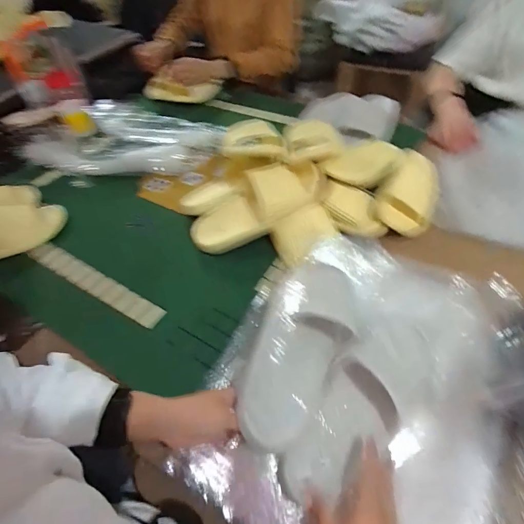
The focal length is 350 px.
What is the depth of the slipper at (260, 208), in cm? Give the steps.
Edges: (195, 244), (298, 170)
Physical span across the line of sight ~ 24.1 cm
Span in pixels = sqrt((298 - 195)**2 + (244 - 170)**2) = 127 px
Distance from the camera = focal length * physical span / span in pixels = 350 * 24.1 / 127 = 66.4 cm
